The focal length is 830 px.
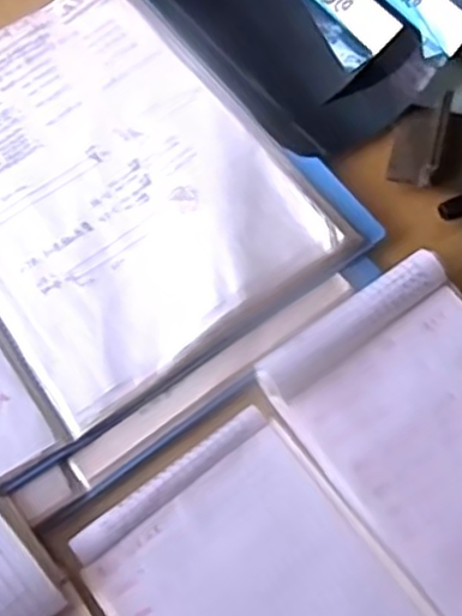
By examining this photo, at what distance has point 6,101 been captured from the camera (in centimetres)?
60.2

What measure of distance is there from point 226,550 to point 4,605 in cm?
12.4

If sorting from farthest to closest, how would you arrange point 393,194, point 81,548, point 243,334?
1. point 393,194
2. point 243,334
3. point 81,548

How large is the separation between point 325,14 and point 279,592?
41.4 centimetres

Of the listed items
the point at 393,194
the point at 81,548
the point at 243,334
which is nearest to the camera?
the point at 81,548

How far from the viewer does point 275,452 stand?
1.660ft

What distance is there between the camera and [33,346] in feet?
1.73

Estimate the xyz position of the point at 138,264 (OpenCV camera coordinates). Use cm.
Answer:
(-6.1, -2.9, 54.1)

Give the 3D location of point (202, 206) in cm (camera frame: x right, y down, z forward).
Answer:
(-1.9, -6.8, 55.1)

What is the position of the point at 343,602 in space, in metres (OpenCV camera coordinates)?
(0.062, 0.160, 0.481)

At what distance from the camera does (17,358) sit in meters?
0.53

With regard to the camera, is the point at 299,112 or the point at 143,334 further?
the point at 299,112

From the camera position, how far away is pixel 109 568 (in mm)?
479

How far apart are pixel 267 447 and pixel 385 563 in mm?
90

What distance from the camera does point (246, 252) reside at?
1.757 ft

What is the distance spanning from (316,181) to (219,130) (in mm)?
77

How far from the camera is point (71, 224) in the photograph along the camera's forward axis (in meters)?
0.56

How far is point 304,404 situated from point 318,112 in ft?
0.79

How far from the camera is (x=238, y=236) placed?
0.54 metres

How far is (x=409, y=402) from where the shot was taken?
1.666ft

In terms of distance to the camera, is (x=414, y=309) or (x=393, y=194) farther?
(x=393, y=194)

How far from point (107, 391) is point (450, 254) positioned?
0.830 feet

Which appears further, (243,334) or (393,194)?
(393,194)
